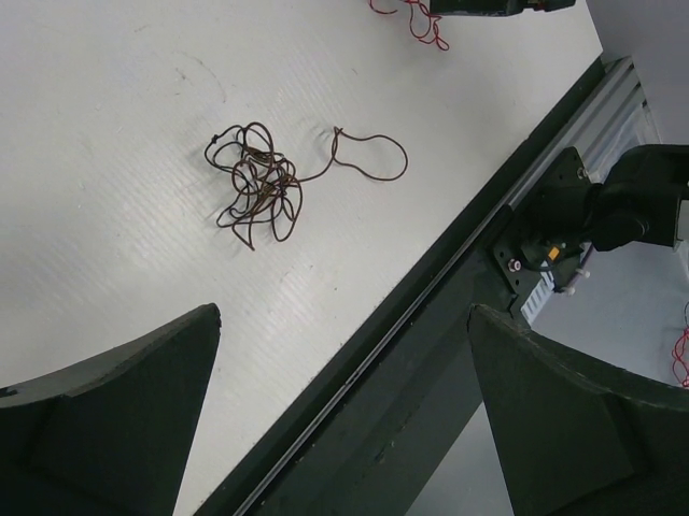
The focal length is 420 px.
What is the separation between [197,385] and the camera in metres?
0.127

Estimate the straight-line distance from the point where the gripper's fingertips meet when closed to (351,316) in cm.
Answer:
21.2

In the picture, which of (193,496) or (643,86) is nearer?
(193,496)

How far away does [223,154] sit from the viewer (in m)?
0.296

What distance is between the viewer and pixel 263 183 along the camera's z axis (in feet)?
0.921

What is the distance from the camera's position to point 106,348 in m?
0.261

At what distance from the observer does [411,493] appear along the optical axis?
394 mm

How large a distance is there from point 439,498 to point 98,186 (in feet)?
1.328

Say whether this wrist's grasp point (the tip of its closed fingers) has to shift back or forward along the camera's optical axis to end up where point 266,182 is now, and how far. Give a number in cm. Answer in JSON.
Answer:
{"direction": "forward", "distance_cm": 13.3}

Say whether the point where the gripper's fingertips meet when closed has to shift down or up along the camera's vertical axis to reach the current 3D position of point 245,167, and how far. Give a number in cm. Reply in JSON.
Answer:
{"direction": "up", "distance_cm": 8.8}

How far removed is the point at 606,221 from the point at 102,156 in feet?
1.350

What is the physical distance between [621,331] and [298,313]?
0.515 meters

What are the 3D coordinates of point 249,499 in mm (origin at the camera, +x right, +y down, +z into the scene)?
(-74, 178, 317)

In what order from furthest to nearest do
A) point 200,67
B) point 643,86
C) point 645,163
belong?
1. point 643,86
2. point 645,163
3. point 200,67

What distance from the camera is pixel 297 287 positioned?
0.331 m

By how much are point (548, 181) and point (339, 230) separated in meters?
0.288

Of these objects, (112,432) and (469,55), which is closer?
(112,432)

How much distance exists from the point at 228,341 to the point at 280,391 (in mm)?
59

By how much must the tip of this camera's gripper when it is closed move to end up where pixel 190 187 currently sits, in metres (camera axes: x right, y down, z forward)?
(-0.105, -0.069, 0.136)

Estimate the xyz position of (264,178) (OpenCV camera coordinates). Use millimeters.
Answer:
(-55, -57, 281)

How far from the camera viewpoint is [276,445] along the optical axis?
0.328 meters

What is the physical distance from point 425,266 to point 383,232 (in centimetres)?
6.2

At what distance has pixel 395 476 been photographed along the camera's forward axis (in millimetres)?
383

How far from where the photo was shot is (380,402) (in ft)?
1.230

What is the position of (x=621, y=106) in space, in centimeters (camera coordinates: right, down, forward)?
(38.8, -22.3, 59.0)

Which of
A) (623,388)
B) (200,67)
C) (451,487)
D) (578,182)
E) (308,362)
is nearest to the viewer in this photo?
(623,388)

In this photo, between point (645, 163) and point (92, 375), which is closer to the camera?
point (92, 375)
